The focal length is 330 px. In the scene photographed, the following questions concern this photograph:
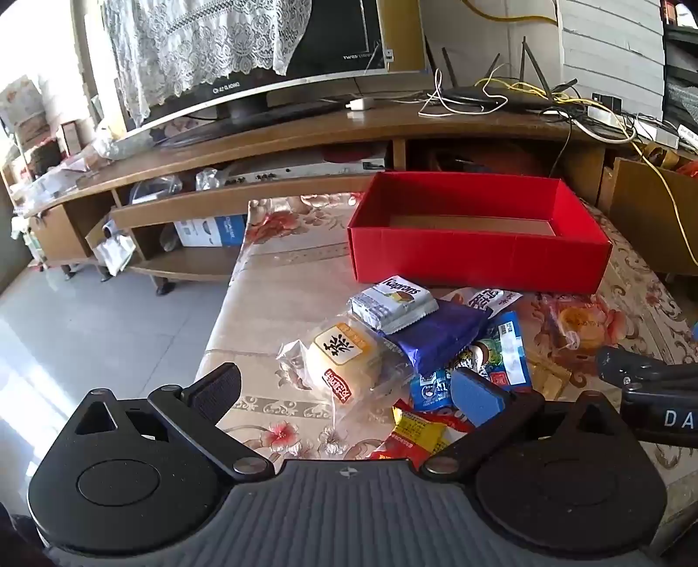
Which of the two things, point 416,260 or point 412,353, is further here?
point 416,260

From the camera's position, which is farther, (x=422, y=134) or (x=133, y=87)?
(x=133, y=87)

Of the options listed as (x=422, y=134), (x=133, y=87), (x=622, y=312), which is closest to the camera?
(x=622, y=312)

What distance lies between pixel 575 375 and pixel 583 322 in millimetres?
51

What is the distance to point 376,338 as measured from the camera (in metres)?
0.25

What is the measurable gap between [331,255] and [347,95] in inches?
24.40

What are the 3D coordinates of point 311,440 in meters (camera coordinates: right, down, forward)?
(-0.028, 0.111, 0.228)

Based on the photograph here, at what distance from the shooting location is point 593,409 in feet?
0.23

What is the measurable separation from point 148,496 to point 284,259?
38.7 centimetres

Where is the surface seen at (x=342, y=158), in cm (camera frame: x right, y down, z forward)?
(-1.1, -23.5, 53.6)

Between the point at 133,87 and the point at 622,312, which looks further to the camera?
the point at 133,87

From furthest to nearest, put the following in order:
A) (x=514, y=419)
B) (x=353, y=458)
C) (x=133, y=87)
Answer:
1. (x=133, y=87)
2. (x=353, y=458)
3. (x=514, y=419)

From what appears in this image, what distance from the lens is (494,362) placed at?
8.39 inches

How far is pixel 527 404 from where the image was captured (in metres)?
0.08

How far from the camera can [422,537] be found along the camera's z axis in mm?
41

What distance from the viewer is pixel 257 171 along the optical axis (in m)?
0.57

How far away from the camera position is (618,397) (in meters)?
0.20

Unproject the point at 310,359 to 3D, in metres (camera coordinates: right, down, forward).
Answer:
(-0.029, 0.050, 0.244)

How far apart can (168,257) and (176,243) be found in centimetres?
4.4

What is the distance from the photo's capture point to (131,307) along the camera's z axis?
2.798 ft

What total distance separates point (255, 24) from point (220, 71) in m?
0.14

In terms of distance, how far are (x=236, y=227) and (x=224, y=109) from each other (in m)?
0.39

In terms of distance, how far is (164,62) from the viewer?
572mm
